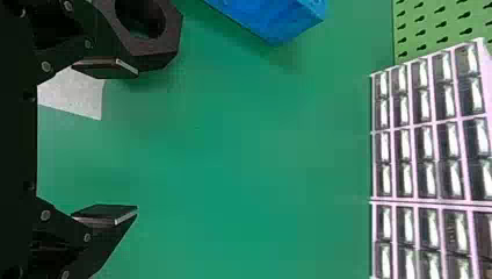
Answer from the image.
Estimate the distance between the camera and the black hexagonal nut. about 0.304 meters
